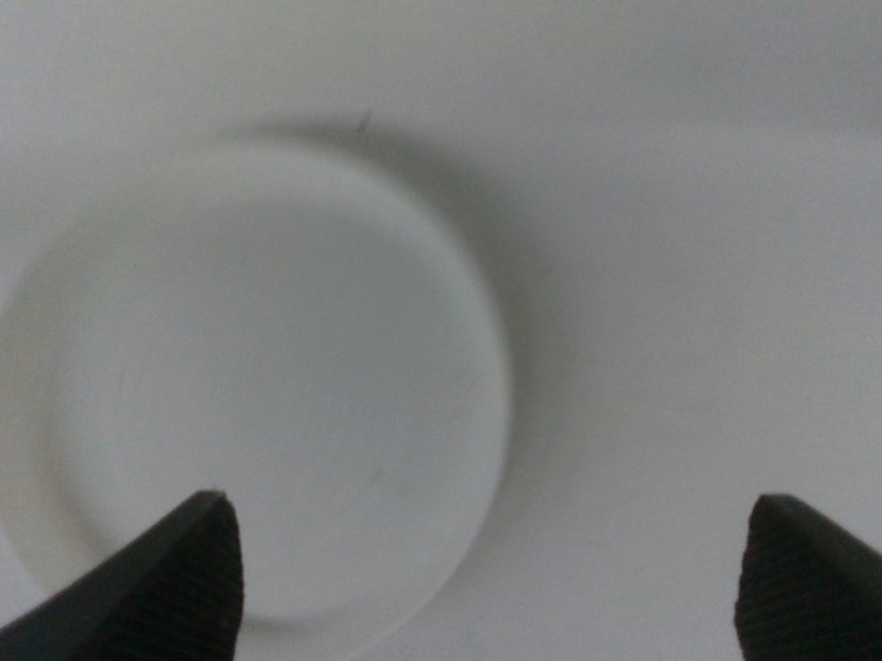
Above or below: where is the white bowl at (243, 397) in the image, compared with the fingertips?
In the image, the white bowl at (243, 397) is above the fingertips.

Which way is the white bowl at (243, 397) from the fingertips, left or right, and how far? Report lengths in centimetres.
My estimate is 8 centimetres left.

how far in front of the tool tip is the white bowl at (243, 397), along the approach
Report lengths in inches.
Around 7 inches forward.

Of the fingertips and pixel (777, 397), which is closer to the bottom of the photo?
The fingertips are nearer the bottom of the photo than pixel (777, 397).

